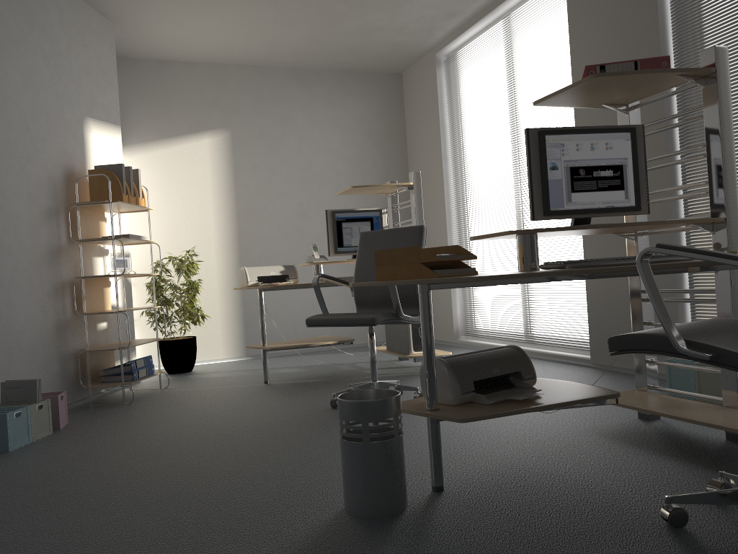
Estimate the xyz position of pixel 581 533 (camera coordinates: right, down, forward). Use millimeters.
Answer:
(590, 713, 1778)

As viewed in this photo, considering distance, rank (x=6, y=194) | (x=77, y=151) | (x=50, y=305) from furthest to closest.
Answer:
(x=77, y=151) → (x=50, y=305) → (x=6, y=194)

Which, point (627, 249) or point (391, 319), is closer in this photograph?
point (627, 249)

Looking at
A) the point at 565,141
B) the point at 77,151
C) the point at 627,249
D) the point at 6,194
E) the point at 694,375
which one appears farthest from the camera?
the point at 77,151

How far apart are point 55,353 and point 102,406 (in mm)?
466

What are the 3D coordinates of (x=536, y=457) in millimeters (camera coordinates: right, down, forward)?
(657, 707, 2504)

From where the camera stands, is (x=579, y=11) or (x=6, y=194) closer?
(x=6, y=194)

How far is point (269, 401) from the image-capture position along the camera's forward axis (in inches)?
160

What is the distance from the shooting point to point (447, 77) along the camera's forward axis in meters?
6.33

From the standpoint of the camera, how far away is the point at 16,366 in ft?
12.5

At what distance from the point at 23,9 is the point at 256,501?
11.9ft

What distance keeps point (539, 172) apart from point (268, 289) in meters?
2.68

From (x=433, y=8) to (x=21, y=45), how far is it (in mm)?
3192

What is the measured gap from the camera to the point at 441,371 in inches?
88.7

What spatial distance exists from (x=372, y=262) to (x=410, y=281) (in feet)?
6.45

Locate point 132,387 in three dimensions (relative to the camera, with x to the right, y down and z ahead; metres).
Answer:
(-1.86, 0.87, 5.05)

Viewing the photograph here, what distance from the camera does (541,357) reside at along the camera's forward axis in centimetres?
506

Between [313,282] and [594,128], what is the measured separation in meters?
1.86

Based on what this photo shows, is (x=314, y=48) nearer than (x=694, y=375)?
No

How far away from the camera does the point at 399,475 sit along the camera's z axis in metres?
2.02

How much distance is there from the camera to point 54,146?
4358 mm

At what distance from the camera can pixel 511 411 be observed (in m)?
2.10

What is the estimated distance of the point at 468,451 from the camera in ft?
8.72
